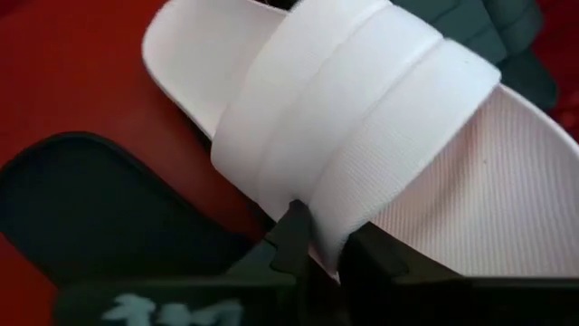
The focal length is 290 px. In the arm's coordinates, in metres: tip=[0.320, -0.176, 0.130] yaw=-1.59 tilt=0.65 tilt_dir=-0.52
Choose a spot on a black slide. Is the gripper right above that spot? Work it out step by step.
Black slide: pixel (90, 208)
Going straight down, the gripper lands at: (318, 213)
Gap right in the picture: about -0.104 m
Gap up in the picture: about 0.004 m
Picture right, in the arm's axes = (cos(yaw), sin(yaw)) = (cos(-1.59), sin(-1.59)) = (-0.019, -1.000)
Picture up, in the arm's axes = (-sin(yaw), cos(yaw)) = (1.000, -0.019)
Move = gap right * picture right + gap up * picture up = -0.104 * (-0.019, -1.000) + 0.004 * (1.000, -0.019) = (0.006, 0.104) m
Goal = tip + move = (0.320, -0.176) + (0.006, 0.104) = (0.326, -0.072) m
Length of the move = sqrt(0.006^2 + 0.104^2) = 0.104 m
Lined up (within 0.02 m)? 0.104 >= 0.02, so no
